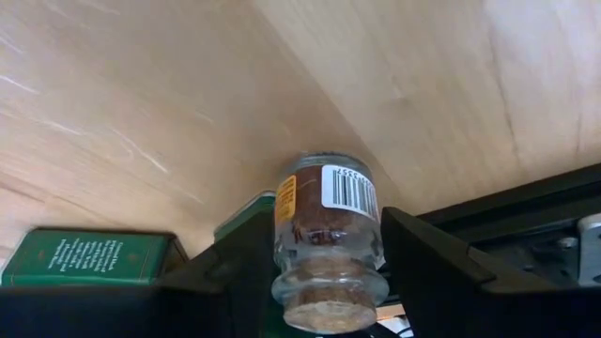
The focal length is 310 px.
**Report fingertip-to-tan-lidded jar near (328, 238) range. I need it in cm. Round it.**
2 cm

